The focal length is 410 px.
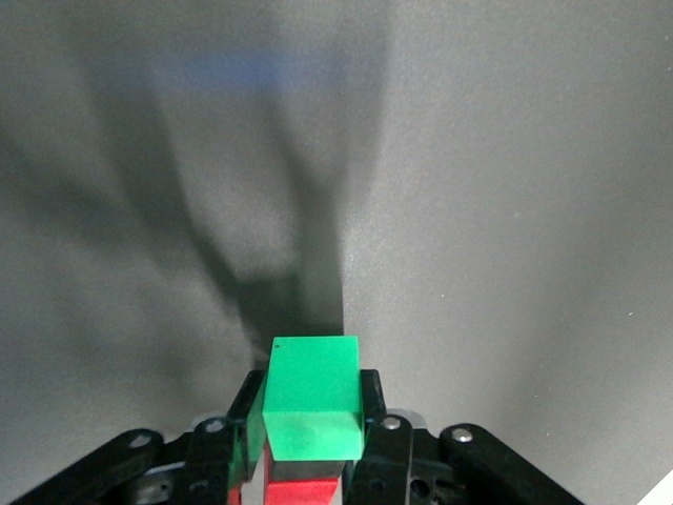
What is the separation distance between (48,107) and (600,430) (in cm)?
37.4

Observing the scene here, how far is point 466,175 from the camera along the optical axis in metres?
0.154

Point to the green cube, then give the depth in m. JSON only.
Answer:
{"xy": [311, 368], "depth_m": 0.153}

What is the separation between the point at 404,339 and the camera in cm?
20.4

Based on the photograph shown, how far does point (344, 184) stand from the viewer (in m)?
0.149

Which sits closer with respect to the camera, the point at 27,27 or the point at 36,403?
the point at 27,27

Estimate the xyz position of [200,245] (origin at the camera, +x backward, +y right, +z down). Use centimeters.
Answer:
(-15.4, -5.3, -0.4)

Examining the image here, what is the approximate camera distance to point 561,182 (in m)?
0.163

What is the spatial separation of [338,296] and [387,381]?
0.071 metres

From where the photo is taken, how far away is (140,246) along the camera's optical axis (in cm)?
15.0

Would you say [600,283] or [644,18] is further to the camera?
[600,283]

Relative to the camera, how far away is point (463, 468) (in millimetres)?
101

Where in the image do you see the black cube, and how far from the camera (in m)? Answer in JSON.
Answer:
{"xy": [306, 469], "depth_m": 0.184}

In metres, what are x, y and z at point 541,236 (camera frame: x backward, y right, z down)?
(-0.178, 0.088, -0.009)

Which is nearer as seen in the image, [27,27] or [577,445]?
[27,27]

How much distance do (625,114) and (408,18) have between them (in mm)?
93

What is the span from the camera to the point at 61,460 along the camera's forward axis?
0.713 ft

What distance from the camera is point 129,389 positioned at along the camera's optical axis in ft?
0.637

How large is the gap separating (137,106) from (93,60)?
0.051ft
